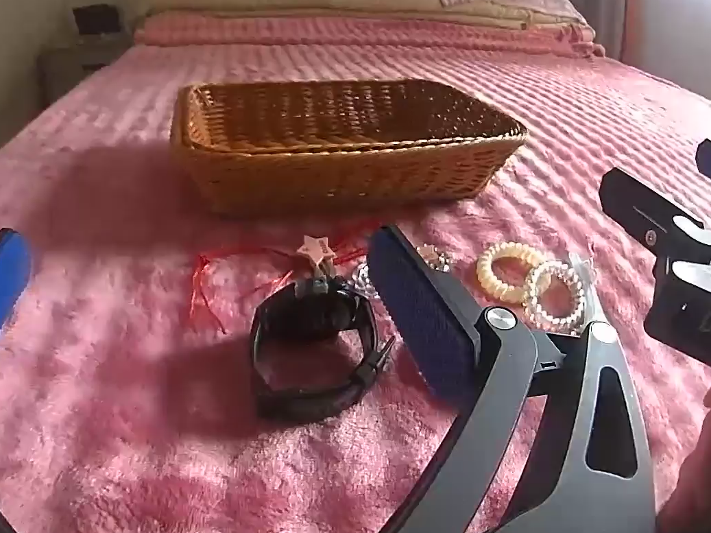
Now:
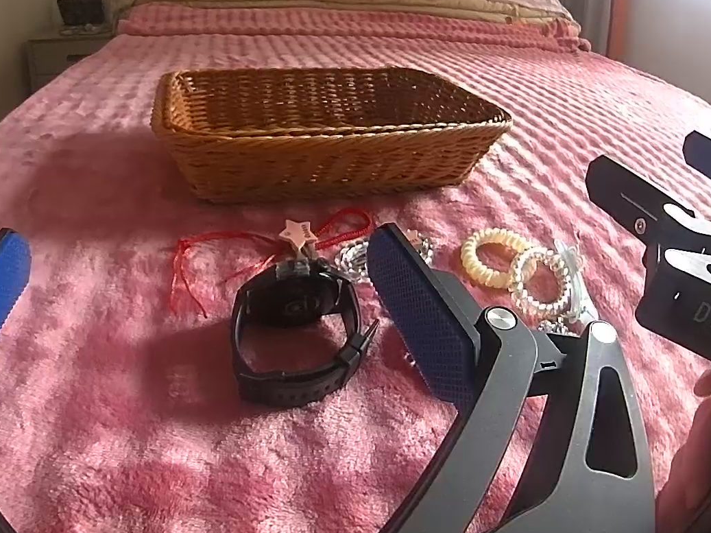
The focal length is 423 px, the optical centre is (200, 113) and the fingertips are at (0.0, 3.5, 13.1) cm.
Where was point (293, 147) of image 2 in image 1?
[312, 163]
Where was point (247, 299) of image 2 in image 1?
[265, 316]
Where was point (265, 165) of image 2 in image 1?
[283, 181]
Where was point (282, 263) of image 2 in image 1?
[301, 280]
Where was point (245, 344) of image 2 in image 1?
[262, 361]
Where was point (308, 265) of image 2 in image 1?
[326, 283]
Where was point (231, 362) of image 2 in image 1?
[249, 378]
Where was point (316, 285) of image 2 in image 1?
[333, 301]
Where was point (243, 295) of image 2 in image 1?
[261, 312]
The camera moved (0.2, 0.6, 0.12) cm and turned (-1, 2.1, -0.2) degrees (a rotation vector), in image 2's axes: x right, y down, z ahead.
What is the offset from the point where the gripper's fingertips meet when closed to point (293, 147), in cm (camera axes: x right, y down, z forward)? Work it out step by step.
Same point in image 1: (312, 163)
Lens distortion: small
Corrected for the turn = (312, 163) rotated by (1, -2.1, 0.2) degrees = (295, 155)
Disparity in y = 155 − 147 = 8 px, too small to triangulate
Estimated depth ≈ 25.9 cm
Right of the camera = (x − centre x) × depth ÷ focal length = (293 − 200) × 25.9 ÷ 423 = 5.7 cm
Down from the camera = (y − centre y) × depth ÷ focal length = (147 − 113) × 25.9 ÷ 423 = 2.1 cm
Offset = (right, down, depth) − fingertips = (5.7, 2.1, 25.9) − (0.0, 3.5, 13.1) = (5.7, -1.4, 12.8) cm
Between the fingers? no
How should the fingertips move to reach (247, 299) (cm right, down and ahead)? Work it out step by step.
Same point in image 1: (265, 316)
Lens distortion: too large to triangulate
Estimated depth ≈ 18.2 cm
Right of the camera ≈ 2.2 cm
Down from the camera ≈ 8.6 cm
Offset = (right, down, depth) − fingertips = (2.2, 8.6, 18.2) − (0.0, 3.5, 13.1) = (2.2, 5.1, 5.1) cm
Between the fingers? no
